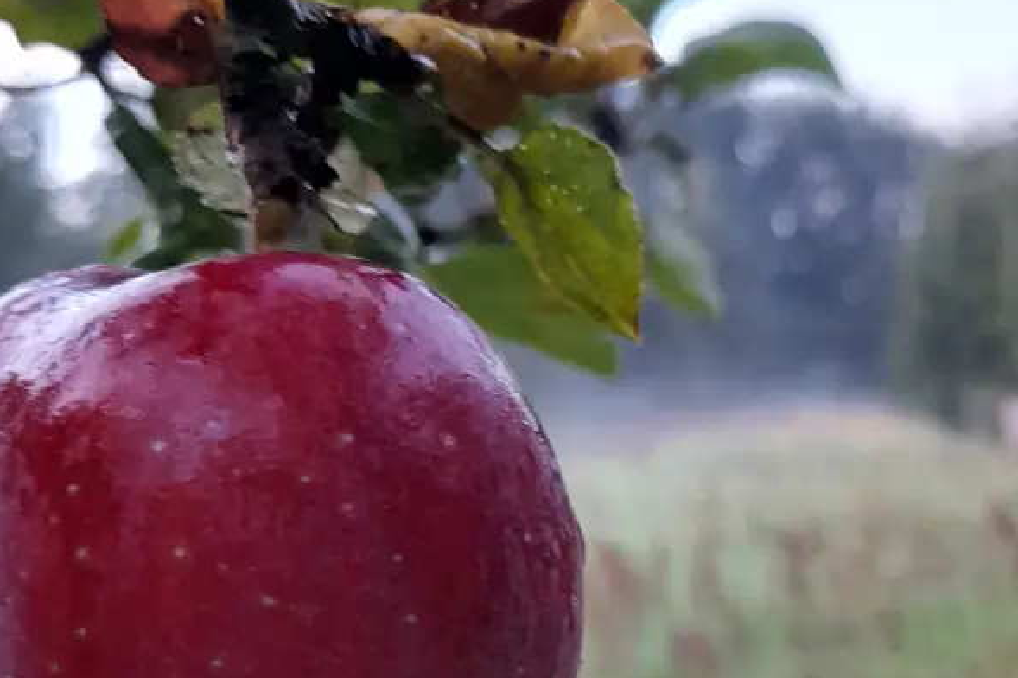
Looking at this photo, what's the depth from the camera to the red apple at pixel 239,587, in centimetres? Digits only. 28.2
